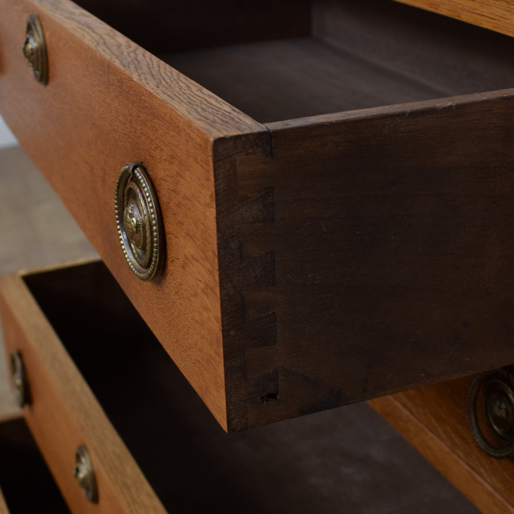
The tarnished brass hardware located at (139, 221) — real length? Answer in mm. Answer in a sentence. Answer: That's around 63 mm.
